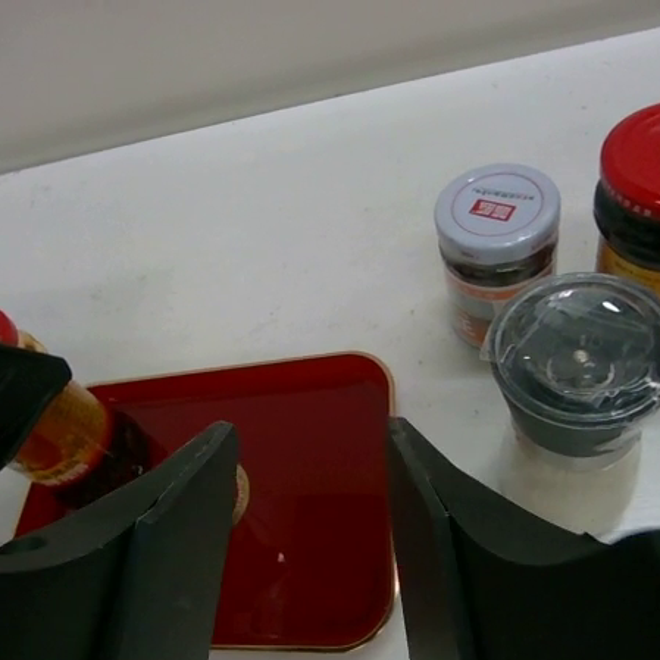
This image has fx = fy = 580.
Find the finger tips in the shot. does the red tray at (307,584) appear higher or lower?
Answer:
Lower
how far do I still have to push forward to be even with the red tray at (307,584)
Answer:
Approximately 0.023 meters
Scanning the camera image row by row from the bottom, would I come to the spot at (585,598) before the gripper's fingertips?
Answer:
Yes
